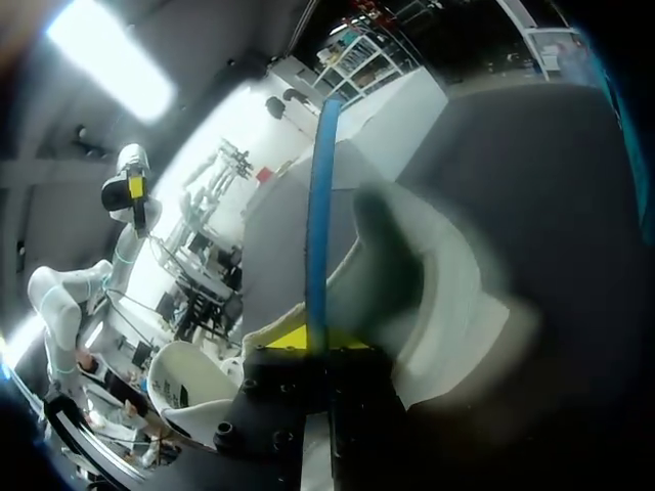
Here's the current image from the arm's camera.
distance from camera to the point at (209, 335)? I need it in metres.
approx. 2.50 metres

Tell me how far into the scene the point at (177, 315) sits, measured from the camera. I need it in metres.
approx. 1.63 metres

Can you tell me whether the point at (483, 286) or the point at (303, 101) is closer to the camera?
the point at (483, 286)

